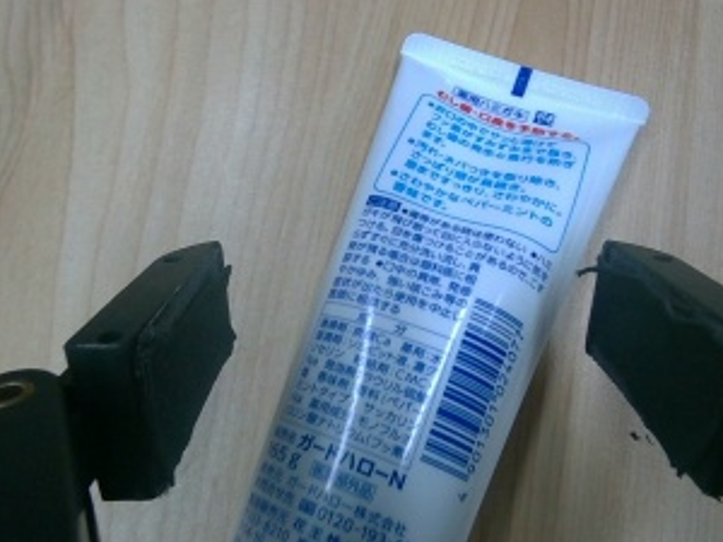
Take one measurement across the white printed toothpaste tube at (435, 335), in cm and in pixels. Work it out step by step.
True span ≈ 4.8 cm
Edges: (320, 295), (530, 368)
Span in the image = sqrt((530 - 320)^2 + (368 - 295)^2) = 222 px
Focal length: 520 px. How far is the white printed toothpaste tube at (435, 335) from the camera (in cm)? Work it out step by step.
Depth = focal length * true span / span in the image = 520 * 4.8 / 222 = 11.2 cm
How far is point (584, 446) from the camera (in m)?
0.118
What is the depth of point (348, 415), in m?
0.105
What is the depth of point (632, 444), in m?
0.116
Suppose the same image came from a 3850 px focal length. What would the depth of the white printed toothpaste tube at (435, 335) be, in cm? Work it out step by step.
Depth = focal length * true span / span in the image = 3850 * 4.8 / 222 = 83.2 cm
